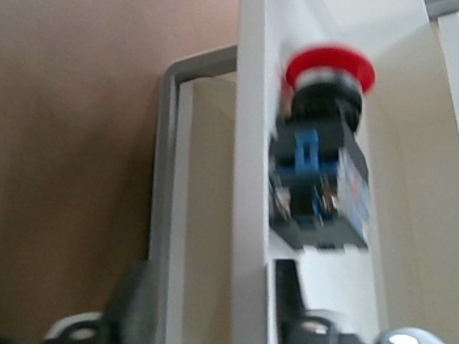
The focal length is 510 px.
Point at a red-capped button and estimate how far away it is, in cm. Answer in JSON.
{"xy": [331, 57], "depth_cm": 21.8}
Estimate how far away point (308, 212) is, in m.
0.18
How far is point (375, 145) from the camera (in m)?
0.34
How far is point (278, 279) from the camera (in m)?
0.14
